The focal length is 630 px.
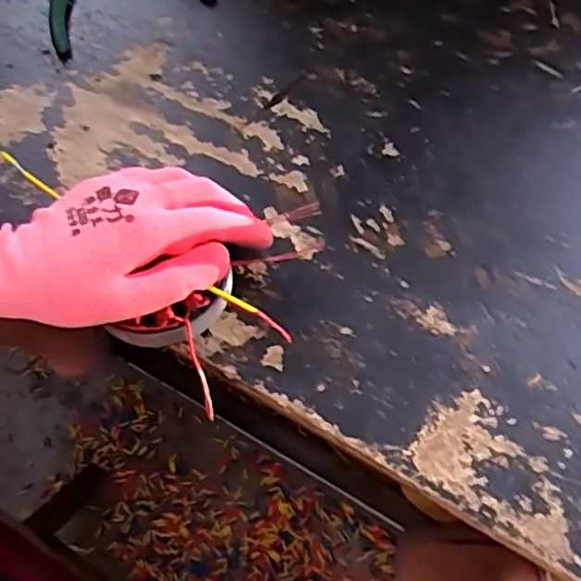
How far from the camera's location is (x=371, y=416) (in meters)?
0.37

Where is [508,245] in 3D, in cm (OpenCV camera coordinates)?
(14.3, -3.0, 41.5)

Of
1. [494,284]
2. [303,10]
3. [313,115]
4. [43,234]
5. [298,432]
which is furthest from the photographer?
[298,432]

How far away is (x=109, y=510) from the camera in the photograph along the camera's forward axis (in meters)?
0.89

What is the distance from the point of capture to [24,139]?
441 mm

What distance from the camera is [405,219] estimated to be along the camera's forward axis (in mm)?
421

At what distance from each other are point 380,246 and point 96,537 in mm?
681

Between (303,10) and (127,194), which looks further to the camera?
(303,10)

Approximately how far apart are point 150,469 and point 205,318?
0.61 m

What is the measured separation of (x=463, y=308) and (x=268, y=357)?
126mm

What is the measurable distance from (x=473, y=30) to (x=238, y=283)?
0.28 meters

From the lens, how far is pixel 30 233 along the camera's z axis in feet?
1.10

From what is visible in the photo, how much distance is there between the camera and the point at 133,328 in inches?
13.86

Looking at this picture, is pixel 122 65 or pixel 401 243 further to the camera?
pixel 122 65

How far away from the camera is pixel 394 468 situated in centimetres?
36.1

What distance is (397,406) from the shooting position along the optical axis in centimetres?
37.2

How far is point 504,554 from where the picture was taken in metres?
0.63

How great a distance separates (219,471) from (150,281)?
0.63 meters

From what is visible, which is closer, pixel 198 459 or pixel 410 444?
pixel 410 444

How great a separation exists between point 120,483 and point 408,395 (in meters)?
0.64

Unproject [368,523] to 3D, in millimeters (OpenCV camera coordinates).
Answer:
(107, 319, 878)

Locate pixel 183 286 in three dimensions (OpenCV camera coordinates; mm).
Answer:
(-58, -3, 340)

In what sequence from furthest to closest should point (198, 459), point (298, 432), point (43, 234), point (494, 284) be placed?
point (198, 459)
point (298, 432)
point (494, 284)
point (43, 234)
